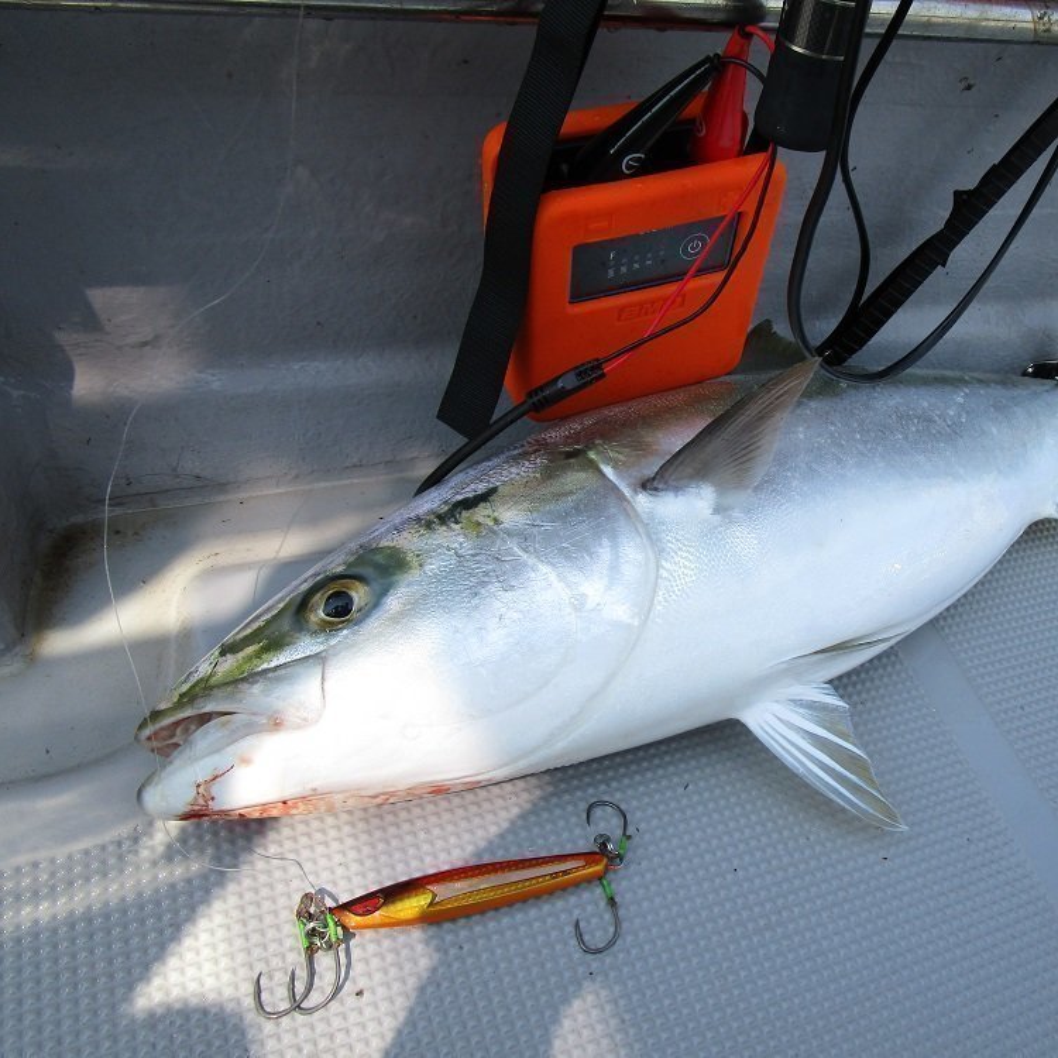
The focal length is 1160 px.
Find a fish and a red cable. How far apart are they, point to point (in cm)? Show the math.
Fish: at (645, 588), depth ≈ 60.8 cm
Red cable: at (704, 254), depth ≈ 65.5 cm
Offset across the image ≈ 18.9 cm
Depth offset = 65.5 - 60.8 = 4.7 cm
Total distance = sqrt(offset across the image^2 + depth offset^2) = sqrt(18.9^2 + 4.7^2) = 19.5 cm
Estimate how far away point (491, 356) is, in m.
0.655
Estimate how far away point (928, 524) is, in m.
0.711
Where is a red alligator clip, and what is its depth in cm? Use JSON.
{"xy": [724, 107], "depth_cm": 61.5}
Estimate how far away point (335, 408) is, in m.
0.779
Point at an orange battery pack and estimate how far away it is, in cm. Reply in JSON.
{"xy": [636, 272], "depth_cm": 64.9}
